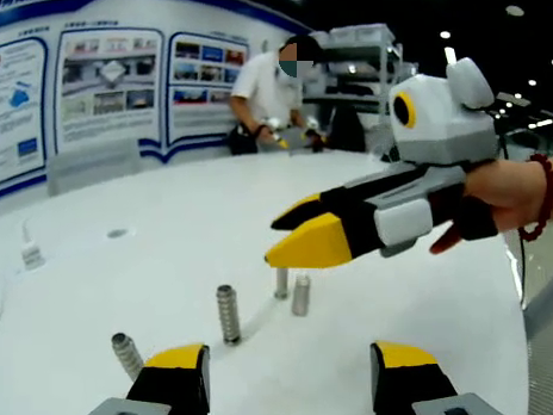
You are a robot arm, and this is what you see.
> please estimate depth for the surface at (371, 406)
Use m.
0.128 meters or so.
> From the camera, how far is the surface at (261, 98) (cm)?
Its depth is about 145.0 centimeters.
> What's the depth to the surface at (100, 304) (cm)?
Close to 21.9 centimeters.
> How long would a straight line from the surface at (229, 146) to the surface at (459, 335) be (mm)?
My estimate is 2719 millimeters.
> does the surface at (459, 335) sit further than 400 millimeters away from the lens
No
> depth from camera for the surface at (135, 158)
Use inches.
37.2 inches or so.
